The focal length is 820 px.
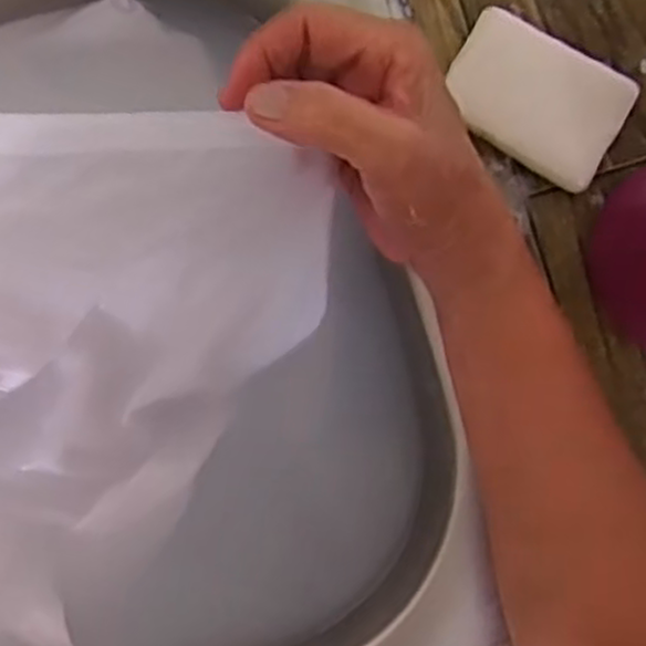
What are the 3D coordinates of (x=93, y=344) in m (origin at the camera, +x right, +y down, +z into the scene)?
(-0.111, 0.010, 0.390)

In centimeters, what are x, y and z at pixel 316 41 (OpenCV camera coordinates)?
(-0.3, -10.5, 31.1)

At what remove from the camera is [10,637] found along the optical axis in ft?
1.229

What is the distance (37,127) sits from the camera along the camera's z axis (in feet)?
0.932

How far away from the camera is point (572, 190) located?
1.243ft

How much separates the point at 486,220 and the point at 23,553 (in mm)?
260

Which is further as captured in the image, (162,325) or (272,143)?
(162,325)

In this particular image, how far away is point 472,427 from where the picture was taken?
34.6 cm

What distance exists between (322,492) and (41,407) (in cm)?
14.3

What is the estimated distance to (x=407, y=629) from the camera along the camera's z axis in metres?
0.372

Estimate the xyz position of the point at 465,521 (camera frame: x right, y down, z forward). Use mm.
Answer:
(63, 88, 371)

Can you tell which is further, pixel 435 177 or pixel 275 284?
pixel 275 284

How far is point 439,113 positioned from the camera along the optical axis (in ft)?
1.021

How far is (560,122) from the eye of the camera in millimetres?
378

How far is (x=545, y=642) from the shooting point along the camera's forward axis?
1.078 ft

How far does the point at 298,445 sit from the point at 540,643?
141 millimetres

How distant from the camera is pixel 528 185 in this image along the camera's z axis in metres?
0.389

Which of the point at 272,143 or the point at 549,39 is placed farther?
the point at 549,39

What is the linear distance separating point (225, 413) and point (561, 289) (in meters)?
0.167

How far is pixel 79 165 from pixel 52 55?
147mm

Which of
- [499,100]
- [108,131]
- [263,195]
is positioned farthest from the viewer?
[499,100]

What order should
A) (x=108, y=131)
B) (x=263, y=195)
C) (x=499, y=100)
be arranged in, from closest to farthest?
1. (x=108, y=131)
2. (x=263, y=195)
3. (x=499, y=100)

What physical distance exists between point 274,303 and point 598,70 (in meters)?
0.178
